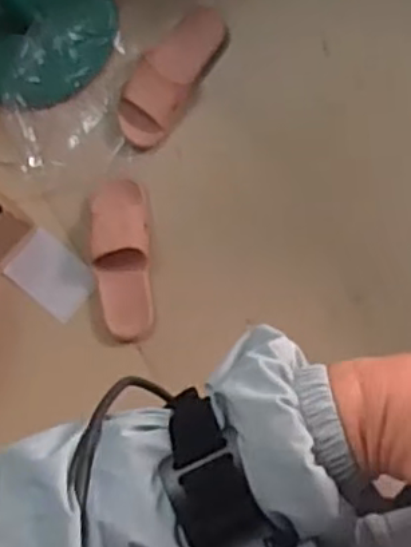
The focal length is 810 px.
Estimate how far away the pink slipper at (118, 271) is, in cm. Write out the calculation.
Edge pixels: (117, 179), (125, 343)
Real span parallel to the image plane ≈ 26.8 cm
Apparent span = √((125 − 117)² + (343 − 179)²) = 164 px
Depth = focal length × real span / apparent span = 810 × 26.8 / 164 = 132.4 cm
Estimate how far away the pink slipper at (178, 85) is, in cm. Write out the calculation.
Edge pixels: (213, 7), (127, 143)
Real span parallel to the image plane ≈ 26.6 cm
Apparent span = √((213 − 127)² + (143 − 7)²) = 161 px
Depth = focal length × real span / apparent span = 810 × 26.6 / 161 = 133.8 cm
